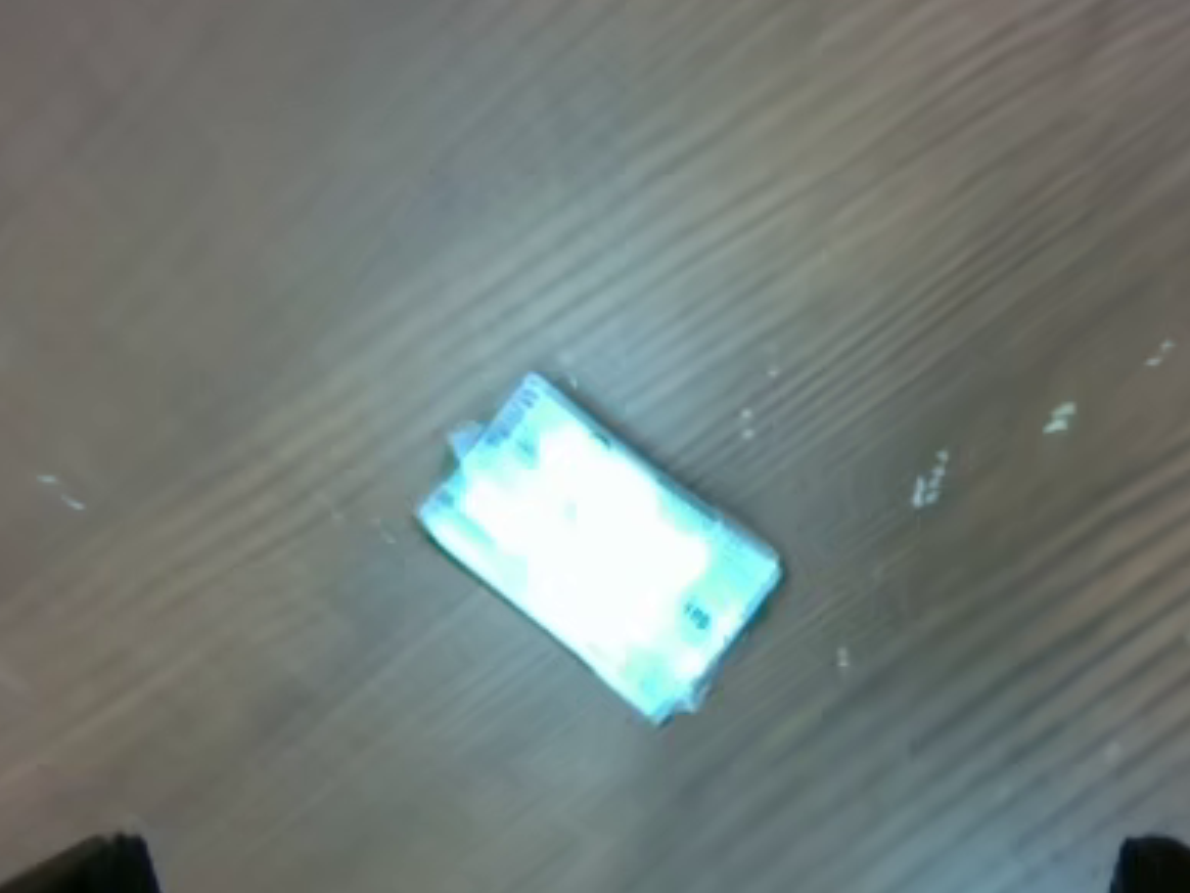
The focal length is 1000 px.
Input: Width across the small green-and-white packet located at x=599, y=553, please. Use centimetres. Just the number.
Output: 5.1
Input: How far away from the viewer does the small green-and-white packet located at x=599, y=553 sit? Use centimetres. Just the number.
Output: 26.6
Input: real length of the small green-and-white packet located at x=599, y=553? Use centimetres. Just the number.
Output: 10.2
